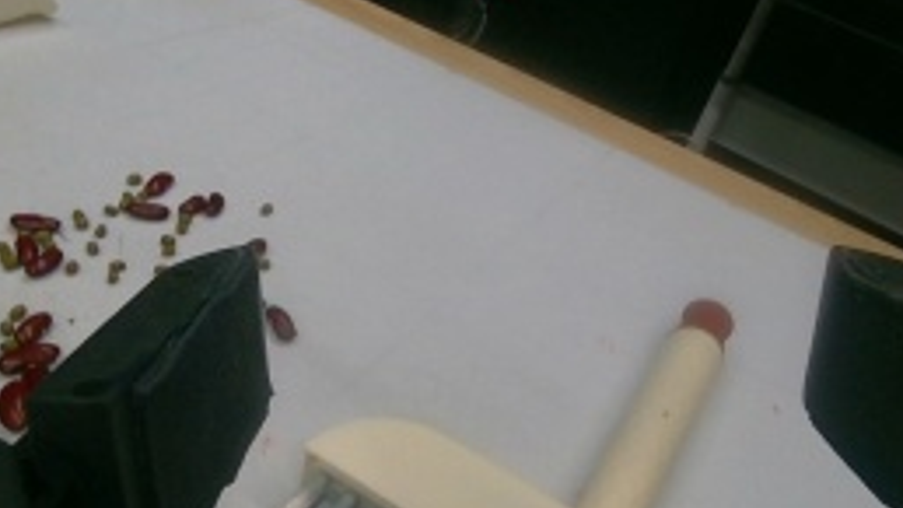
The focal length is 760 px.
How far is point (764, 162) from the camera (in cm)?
172.0
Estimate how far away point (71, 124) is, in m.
0.34
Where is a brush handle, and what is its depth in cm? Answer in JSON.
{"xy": [621, 492], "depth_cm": 24.5}
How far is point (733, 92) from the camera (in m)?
1.68
